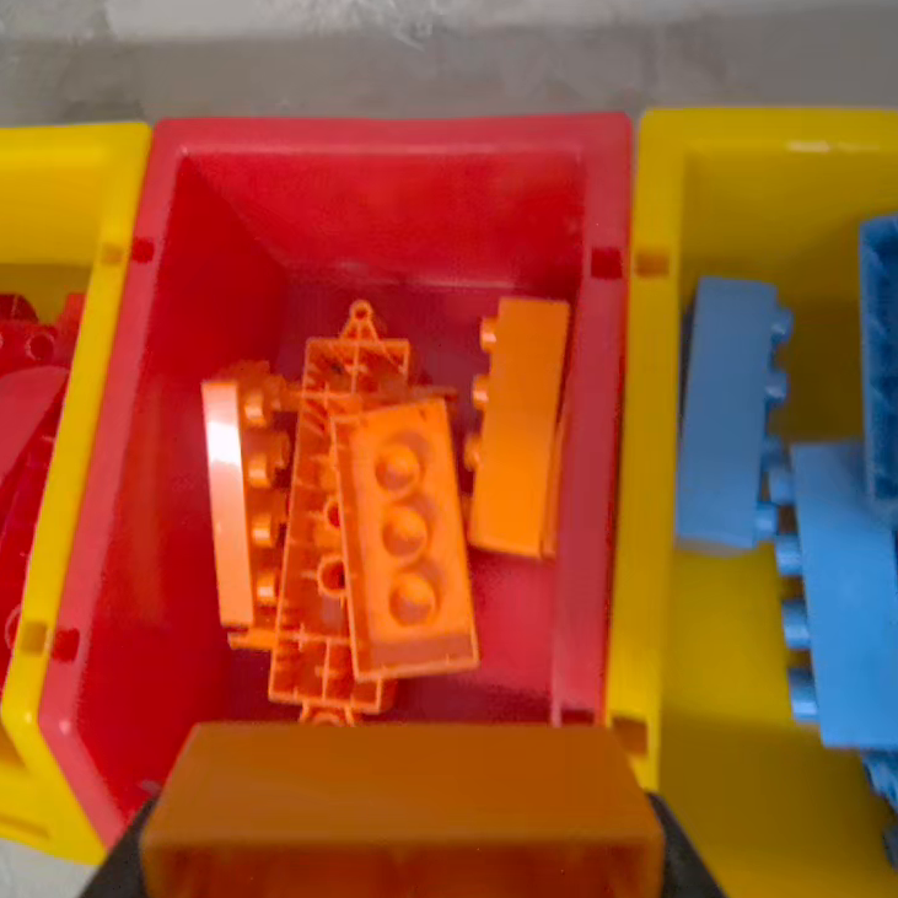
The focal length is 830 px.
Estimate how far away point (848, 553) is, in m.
0.187
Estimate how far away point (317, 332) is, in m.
0.275
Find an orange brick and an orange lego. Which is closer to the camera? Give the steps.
Orange brick: at (519, 394), depth ~ 22.2 cm
Orange lego: at (305, 855), depth ~ 6.4 cm
Compare the depths: 6.4 < 22.2
Closer to the camera: orange lego
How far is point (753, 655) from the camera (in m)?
0.222
